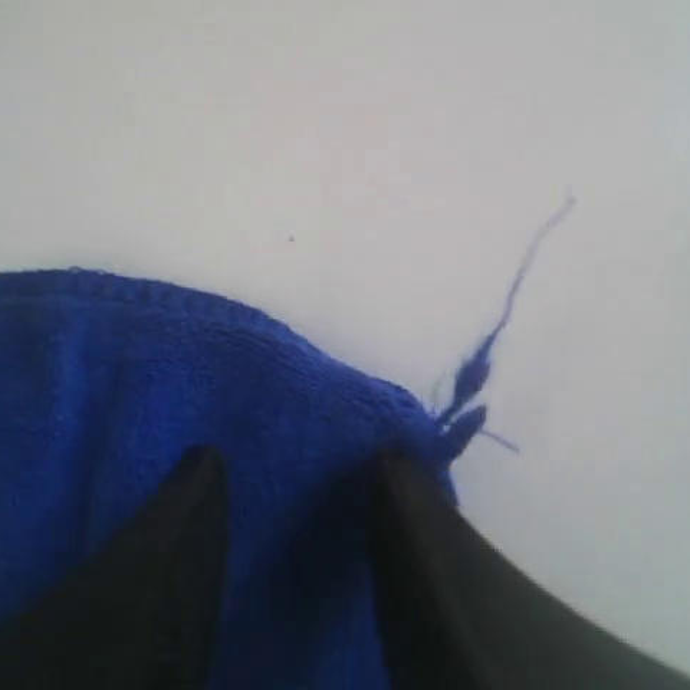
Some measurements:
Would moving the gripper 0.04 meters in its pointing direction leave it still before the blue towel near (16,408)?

no

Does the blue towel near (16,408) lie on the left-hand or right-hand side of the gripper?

left

